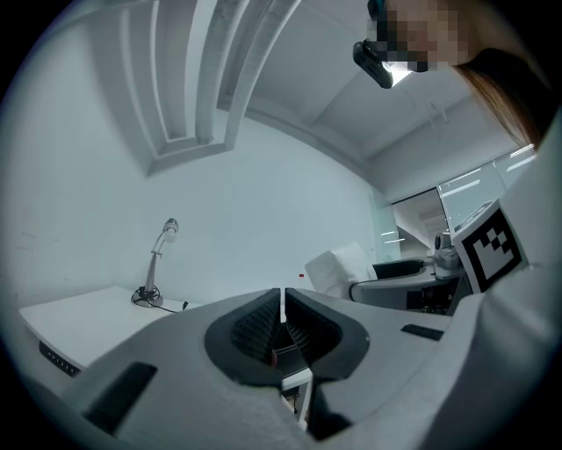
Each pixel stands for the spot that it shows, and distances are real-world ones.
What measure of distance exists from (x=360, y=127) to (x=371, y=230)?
1967 mm

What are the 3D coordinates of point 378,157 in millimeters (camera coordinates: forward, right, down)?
(2420, 2169, -1507)

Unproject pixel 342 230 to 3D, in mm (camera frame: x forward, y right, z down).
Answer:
(1318, 641, 66)

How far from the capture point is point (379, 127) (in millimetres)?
1835

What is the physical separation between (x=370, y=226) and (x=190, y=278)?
201.0 cm

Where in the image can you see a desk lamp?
(150, 274)

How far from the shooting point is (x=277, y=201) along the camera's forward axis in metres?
1.04

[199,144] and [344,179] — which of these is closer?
[199,144]

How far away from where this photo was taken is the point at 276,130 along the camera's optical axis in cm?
126.8

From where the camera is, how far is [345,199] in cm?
148.1

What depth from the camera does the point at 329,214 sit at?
4.180 feet

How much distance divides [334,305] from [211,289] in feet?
2.70

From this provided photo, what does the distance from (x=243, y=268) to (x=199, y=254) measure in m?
0.28

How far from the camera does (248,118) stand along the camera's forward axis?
1.15m

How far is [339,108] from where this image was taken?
1682 mm

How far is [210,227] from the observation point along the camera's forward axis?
77.0 cm

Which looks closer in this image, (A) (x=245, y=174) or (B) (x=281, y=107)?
(A) (x=245, y=174)

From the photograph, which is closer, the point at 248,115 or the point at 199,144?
the point at 199,144
